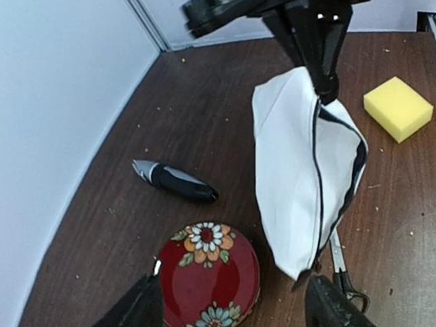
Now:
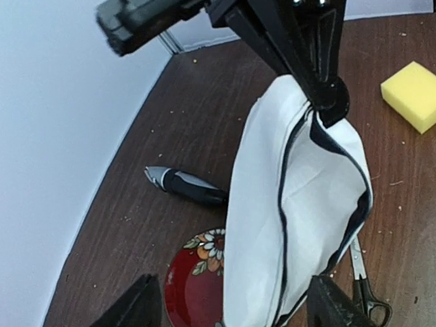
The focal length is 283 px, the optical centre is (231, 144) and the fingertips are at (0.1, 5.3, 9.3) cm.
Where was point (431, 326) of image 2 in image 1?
[405, 316]
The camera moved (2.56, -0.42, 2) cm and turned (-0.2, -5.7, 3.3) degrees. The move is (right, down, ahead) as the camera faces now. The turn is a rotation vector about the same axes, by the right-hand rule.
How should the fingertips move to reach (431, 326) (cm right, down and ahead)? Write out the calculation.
In image 1: (405, 316)
Lens distortion: too large to triangulate
Estimated depth ≈ 18.9 cm
Right of the camera ≈ 19.6 cm
Down from the camera ≈ 17.9 cm
Offset = (right, down, depth) − fingertips = (19.6, 17.9, 18.9) − (0.1, 5.3, 9.3) = (19.5, 12.6, 9.6) cm
Between the fingers? no
